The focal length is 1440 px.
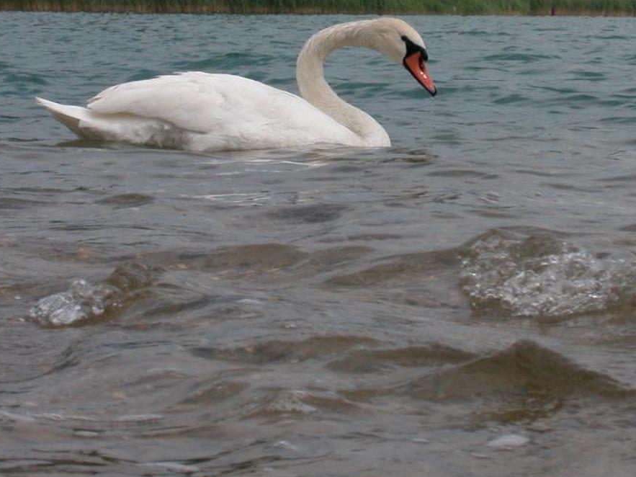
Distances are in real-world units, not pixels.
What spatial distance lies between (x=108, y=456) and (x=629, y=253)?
99.0 inches

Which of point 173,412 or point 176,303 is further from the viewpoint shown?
point 176,303

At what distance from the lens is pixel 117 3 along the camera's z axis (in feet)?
112

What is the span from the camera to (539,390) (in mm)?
3355

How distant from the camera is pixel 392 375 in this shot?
3.47m

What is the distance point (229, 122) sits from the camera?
8.43 meters

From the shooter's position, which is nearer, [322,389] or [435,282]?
[322,389]

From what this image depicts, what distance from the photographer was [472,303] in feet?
14.5

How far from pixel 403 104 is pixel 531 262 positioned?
7313 millimetres

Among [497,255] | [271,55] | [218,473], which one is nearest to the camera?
[218,473]

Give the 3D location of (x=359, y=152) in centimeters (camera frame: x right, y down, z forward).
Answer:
(24, -51, 854)

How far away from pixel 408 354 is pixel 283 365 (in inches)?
12.9

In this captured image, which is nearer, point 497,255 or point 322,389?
point 322,389

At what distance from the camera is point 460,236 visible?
17.9 ft

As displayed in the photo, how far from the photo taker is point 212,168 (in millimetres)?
7749

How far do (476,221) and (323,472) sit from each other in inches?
129

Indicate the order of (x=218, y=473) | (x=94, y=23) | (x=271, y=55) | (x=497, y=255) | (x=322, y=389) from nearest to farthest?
(x=218, y=473)
(x=322, y=389)
(x=497, y=255)
(x=271, y=55)
(x=94, y=23)

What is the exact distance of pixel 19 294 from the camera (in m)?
4.50

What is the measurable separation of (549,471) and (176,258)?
260 centimetres

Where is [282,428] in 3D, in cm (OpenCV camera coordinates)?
(-7, 39, 298)

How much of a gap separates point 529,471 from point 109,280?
206cm

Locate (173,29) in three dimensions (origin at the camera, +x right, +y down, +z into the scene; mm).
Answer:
(-2576, -3717, 25328)

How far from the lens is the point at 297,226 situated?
5.87m
